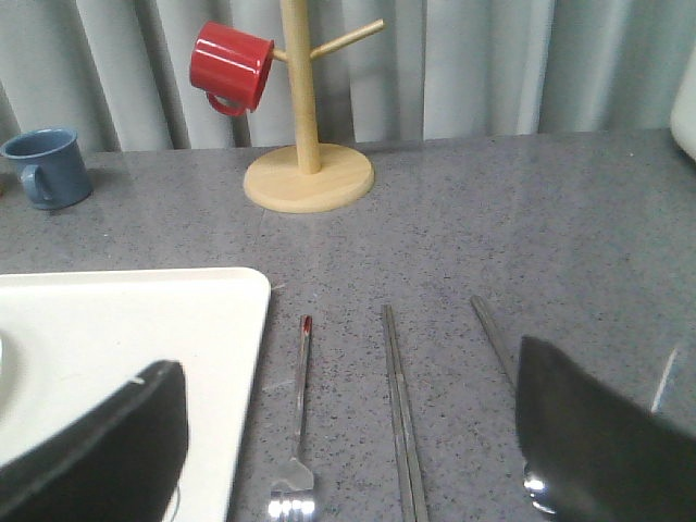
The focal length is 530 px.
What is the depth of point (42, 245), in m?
0.533
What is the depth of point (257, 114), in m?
0.691
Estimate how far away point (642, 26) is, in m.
0.638
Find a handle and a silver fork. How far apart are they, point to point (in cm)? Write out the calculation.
Handle: at (29, 176), depth ≈ 54.6 cm
Silver fork: at (290, 502), depth ≈ 30.5 cm
Gap in the image plane ≈ 36.0 cm
Depth gap = 54.6 - 30.5 = 24.1 cm
Straight-line distance = sqrt(gap in the image plane^2 + depth gap^2) = sqrt(36.0^2 + 24.1^2) = 43.3 cm
